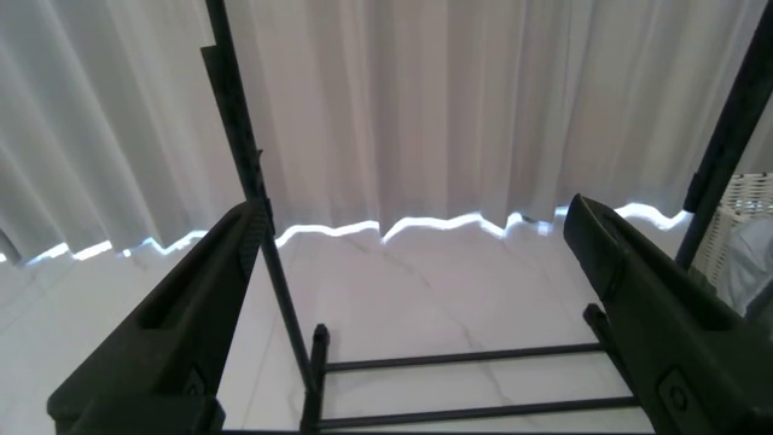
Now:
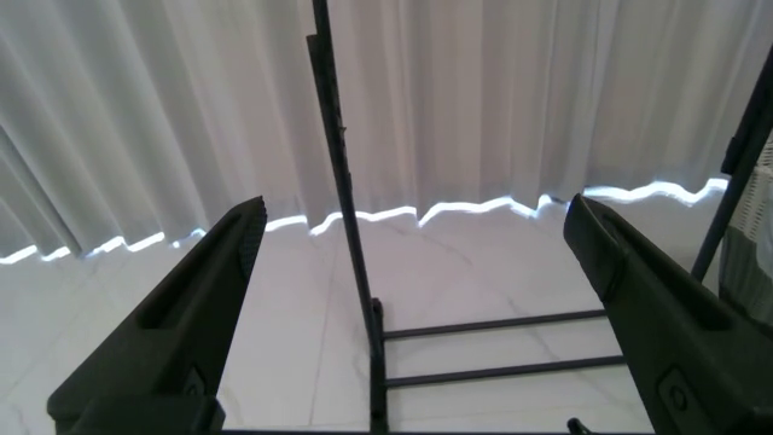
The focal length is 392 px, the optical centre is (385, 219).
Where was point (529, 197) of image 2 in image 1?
[498, 215]
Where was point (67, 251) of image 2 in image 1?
[3, 258]
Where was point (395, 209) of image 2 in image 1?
[358, 224]
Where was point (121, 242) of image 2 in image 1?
[65, 249]
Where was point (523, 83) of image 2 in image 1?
[492, 97]
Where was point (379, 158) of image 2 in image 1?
[341, 170]
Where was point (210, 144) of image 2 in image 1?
[160, 150]
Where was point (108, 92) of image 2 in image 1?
[43, 91]
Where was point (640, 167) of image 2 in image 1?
[615, 188]
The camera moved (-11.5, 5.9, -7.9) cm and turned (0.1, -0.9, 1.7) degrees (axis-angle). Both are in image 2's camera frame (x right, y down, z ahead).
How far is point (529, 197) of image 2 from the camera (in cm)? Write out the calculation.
In image 1: (498, 215)
Lens distortion: small
With the camera's turn undone = (498, 215) rotated by (-0.1, 0.9, -1.7) degrees = (505, 212)
Disparity in x = 505 - 529 = -24 px
Pixels from centre = 505 - 385 = 120 px
Depth = (focal length × move right - pixels from centre × move ahead) / disparity = (392 × (-11.5) - 120 × (-7.9)) / (-24) = (-4508 - (-948)) / (-24) = -3560 / (-24) = 148.3 cm
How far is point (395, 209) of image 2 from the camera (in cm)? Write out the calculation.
In image 1: (358, 224)
Lens distortion: small
With the camera's turn undone = (358, 224) rotated by (-0.1, 0.9, -1.7) degrees = (364, 225)
Disparity in x = 364 - 395 = -31 px
Pixels from centre = 364 - 385 = -21 px
Depth = (focal length × move right - pixels from centre × move ahead) / disparity = (392 × (-11.5) - (-21) × (-7.9)) / (-31) = (-4508 - 165.9) / (-31) = -4673.9 / (-31) = 150.8 cm
